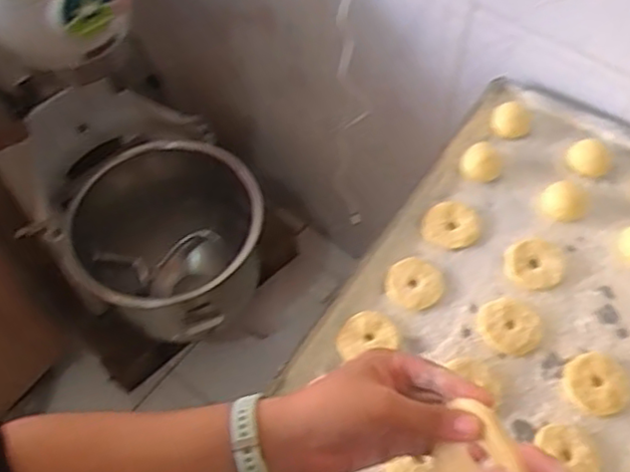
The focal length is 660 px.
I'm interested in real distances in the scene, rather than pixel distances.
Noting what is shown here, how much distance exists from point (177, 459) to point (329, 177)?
0.80 meters

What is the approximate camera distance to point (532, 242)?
2.371ft

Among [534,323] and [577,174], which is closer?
[534,323]

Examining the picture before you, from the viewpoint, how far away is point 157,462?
0.41 metres

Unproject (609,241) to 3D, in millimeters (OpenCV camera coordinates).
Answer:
(326, 6, 729)

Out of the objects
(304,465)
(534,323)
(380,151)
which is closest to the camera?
(304,465)

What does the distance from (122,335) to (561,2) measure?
1042mm

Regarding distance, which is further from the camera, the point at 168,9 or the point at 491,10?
the point at 168,9

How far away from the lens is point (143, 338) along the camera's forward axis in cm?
137.3

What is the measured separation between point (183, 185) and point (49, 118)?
315mm

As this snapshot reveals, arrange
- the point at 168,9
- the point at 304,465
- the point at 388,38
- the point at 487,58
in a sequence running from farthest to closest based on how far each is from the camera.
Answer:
the point at 168,9
the point at 388,38
the point at 487,58
the point at 304,465

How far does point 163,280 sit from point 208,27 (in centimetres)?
51.9

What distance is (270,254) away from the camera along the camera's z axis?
5.035ft

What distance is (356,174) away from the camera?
1.13m

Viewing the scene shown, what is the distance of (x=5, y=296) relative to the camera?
125.9cm

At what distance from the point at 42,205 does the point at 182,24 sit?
61.1 cm

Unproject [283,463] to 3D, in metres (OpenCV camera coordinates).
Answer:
(-0.019, 0.141, 0.407)

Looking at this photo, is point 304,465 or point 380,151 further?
point 380,151

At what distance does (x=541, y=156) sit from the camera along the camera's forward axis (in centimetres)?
79.2

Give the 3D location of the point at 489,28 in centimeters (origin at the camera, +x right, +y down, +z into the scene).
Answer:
(22.2, -26.4, 83.6)

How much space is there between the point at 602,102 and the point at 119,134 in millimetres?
946

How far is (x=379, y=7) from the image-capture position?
939 millimetres

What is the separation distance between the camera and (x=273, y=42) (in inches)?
46.96
